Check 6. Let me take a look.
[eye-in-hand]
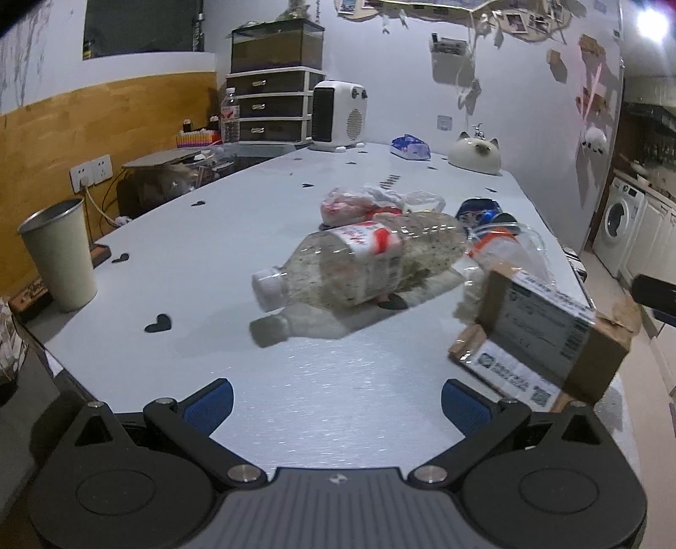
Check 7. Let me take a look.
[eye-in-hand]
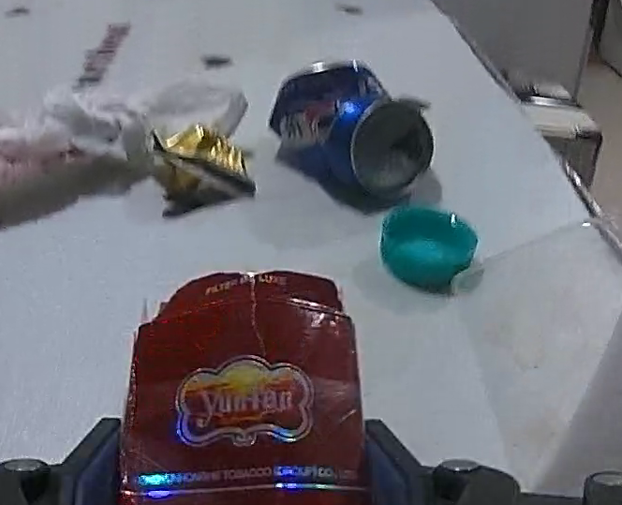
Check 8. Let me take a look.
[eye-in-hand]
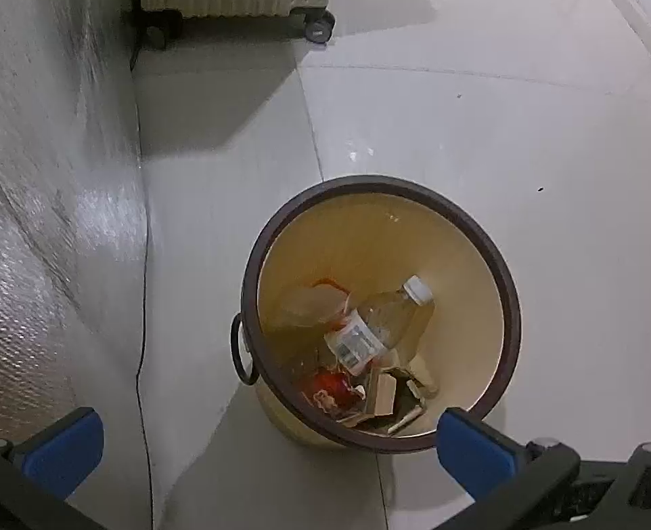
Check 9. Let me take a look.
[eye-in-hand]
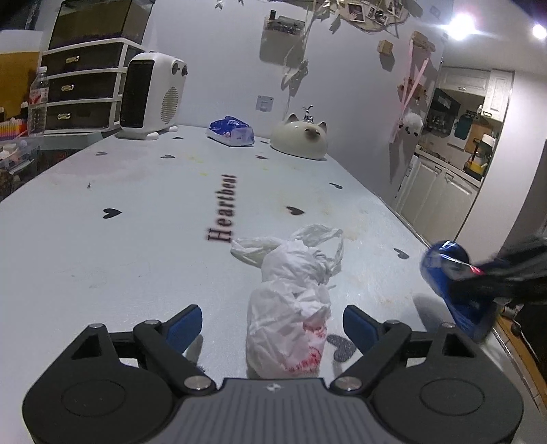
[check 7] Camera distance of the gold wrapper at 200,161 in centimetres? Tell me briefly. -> The gold wrapper at 200,161 sits about 39.5 centimeters away.
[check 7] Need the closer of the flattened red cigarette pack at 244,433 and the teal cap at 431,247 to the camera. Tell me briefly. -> The flattened red cigarette pack.
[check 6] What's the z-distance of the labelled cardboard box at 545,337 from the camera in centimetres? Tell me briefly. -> 20.0 centimeters or so.
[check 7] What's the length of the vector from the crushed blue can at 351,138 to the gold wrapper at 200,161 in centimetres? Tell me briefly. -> They're about 8.7 centimeters apart.
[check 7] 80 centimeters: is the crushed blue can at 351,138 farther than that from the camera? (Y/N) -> N
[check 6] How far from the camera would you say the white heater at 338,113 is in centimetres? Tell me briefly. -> About 81.7 centimeters from the camera.
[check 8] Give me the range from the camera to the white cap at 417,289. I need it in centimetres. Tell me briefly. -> 54.0 centimeters.
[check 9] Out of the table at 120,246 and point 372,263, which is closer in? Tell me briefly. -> The table at 120,246 is in front.
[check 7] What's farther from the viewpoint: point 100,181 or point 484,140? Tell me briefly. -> I'd go with point 484,140.
